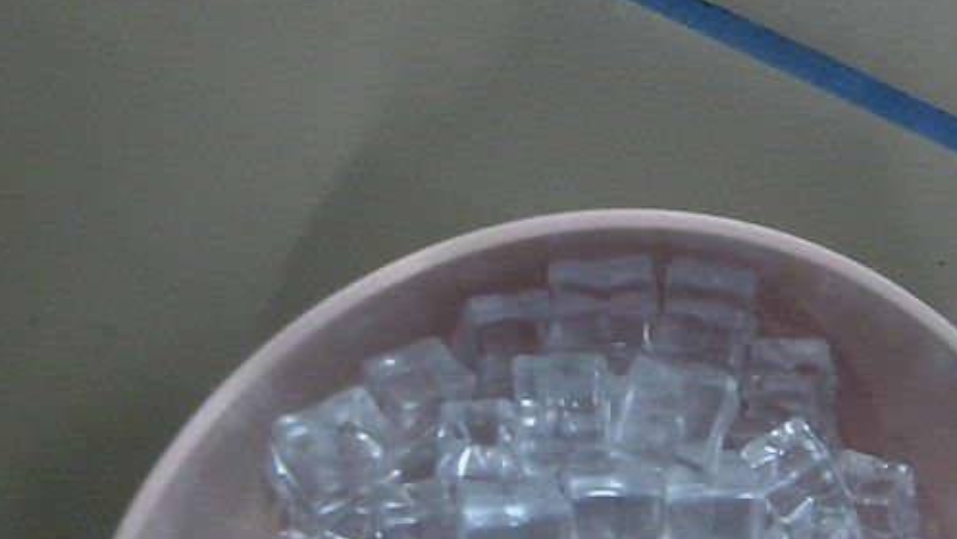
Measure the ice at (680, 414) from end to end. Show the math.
Actual span ≈ 2.5 cm
Opposite edges: (625, 398), (727, 429)
Span in the image = √((727 − 625)² + (429 − 398)²) = 107 px
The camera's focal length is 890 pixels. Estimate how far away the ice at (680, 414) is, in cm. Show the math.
Distance = focal length × actual span ÷ span in the image = 890 × 2.5 ÷ 107 = 20.8 cm
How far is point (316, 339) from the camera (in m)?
0.17
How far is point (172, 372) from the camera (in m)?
0.26
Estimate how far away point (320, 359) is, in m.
0.19
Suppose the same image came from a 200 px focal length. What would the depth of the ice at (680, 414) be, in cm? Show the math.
Distance = focal length × actual span ÷ span in the image = 200 × 2.5 ÷ 107 = 4.7 cm
